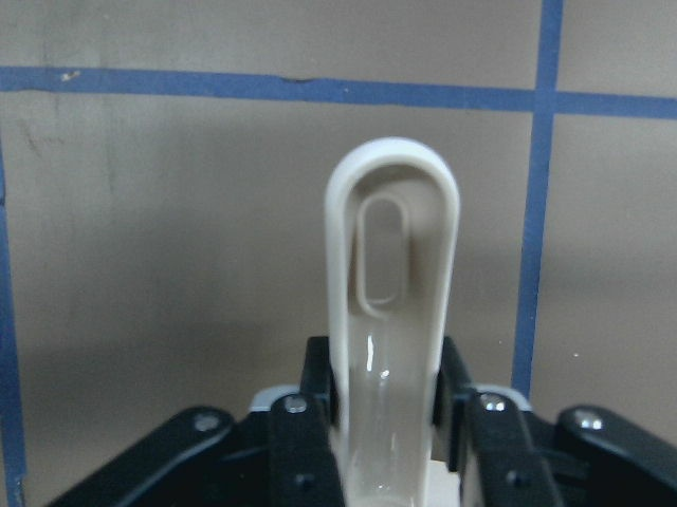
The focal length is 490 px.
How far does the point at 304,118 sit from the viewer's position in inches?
8.22

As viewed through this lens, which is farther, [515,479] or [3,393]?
[3,393]

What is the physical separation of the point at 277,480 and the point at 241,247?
0.142 metres

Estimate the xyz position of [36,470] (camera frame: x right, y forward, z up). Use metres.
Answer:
(-0.139, 0.220, -0.099)

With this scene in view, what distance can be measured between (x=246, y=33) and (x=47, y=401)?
0.597 feet

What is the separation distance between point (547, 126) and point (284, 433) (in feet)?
0.605

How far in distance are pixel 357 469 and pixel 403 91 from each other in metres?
0.151

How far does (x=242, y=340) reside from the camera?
21.9 cm

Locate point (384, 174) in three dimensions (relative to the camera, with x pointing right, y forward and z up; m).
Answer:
(0.011, 0.125, 0.020)

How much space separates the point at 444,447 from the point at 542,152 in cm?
14.6

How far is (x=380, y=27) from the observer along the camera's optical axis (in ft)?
0.680

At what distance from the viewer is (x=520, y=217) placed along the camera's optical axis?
0.222m

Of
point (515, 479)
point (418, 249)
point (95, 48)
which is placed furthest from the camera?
point (95, 48)

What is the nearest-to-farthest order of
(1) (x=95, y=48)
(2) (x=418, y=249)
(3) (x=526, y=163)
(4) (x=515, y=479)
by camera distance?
1. (4) (x=515, y=479)
2. (2) (x=418, y=249)
3. (1) (x=95, y=48)
4. (3) (x=526, y=163)

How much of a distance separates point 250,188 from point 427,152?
0.104 meters

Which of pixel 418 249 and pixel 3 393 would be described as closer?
pixel 418 249

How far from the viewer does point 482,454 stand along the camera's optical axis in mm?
87

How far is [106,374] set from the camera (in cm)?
21.6

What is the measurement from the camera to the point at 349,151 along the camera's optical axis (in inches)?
8.35

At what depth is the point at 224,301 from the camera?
8.50 inches

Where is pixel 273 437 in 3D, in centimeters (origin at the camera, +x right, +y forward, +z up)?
(-1.3, 9.4, -3.6)

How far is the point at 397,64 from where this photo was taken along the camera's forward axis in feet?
0.687
